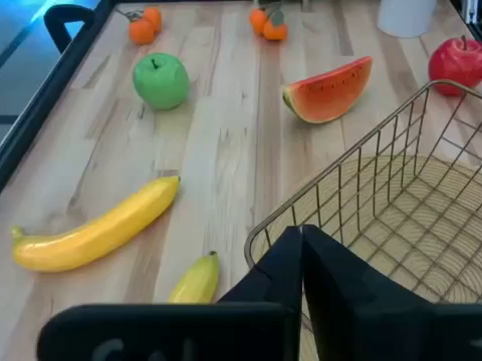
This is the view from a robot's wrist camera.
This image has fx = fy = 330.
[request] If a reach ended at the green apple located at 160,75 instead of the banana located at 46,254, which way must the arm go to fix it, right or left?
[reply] left
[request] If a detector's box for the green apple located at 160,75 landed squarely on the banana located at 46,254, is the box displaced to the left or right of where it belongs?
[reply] left
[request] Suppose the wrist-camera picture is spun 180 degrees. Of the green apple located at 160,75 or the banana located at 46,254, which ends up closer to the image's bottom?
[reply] the green apple
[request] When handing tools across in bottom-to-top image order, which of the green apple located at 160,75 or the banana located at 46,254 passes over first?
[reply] the banana
